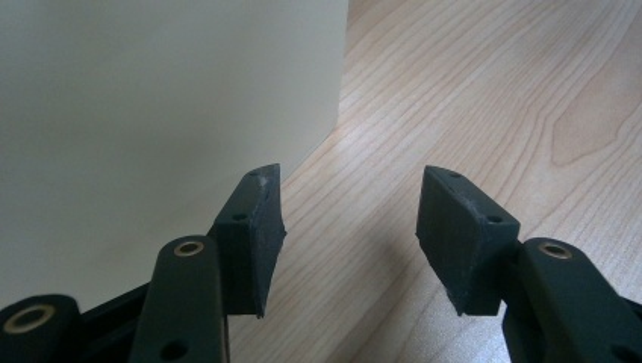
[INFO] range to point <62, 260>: 64 millimetres
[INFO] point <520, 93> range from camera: 156 millimetres
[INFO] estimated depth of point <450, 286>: 82 millimetres
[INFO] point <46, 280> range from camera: 62 millimetres
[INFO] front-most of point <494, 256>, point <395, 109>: point <494, 256>
